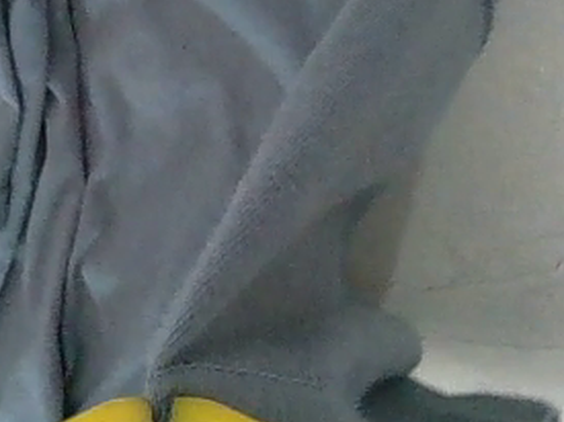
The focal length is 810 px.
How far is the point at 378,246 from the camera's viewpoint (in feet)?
1.02

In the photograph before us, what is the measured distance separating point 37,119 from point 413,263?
169 millimetres

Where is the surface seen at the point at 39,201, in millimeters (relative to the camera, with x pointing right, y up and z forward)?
(-109, 4, 354)

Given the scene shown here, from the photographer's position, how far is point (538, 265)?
0.950 ft

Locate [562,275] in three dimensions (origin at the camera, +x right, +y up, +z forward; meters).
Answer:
(0.091, -0.021, 0.287)

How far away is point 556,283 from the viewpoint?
28.8 cm

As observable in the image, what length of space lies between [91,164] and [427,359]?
164 millimetres

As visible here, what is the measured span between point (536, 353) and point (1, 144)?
228 millimetres

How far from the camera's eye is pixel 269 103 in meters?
0.32

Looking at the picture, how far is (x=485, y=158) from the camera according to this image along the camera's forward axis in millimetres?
293

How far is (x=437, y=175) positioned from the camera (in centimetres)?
29.9

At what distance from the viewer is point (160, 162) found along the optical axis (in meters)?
0.35

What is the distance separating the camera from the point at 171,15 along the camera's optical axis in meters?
0.34

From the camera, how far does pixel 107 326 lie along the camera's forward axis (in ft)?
1.15

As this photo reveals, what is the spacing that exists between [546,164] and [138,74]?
0.17m

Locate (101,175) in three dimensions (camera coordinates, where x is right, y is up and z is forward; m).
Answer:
(-0.081, 0.016, 0.356)
